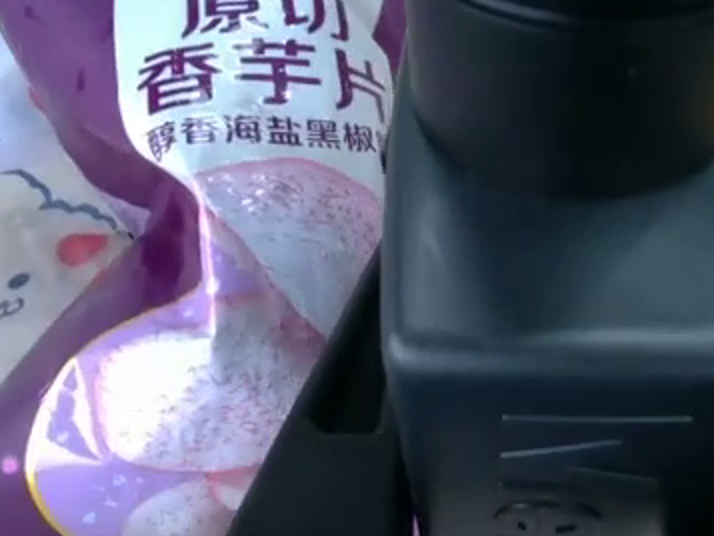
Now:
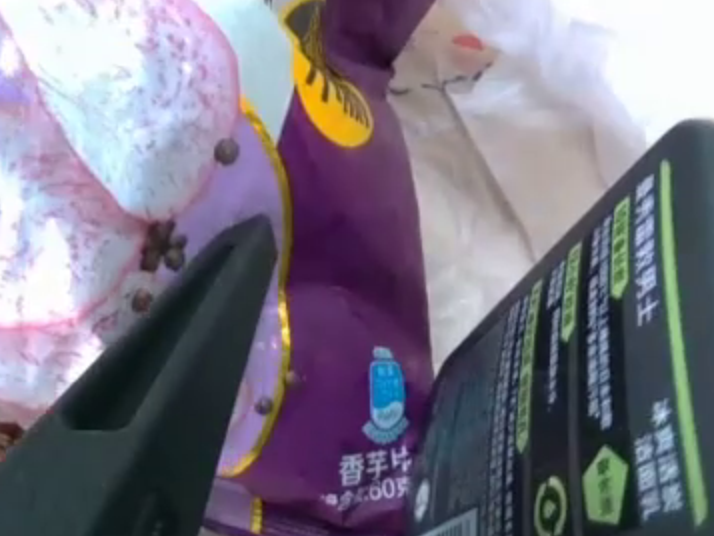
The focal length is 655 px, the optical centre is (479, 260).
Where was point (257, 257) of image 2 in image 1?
hidden
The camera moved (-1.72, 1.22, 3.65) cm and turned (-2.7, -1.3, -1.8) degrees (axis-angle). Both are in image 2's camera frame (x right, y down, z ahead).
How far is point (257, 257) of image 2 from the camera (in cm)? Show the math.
In image 1: hidden, so can't triangulate
Depth ~ 11.0 cm
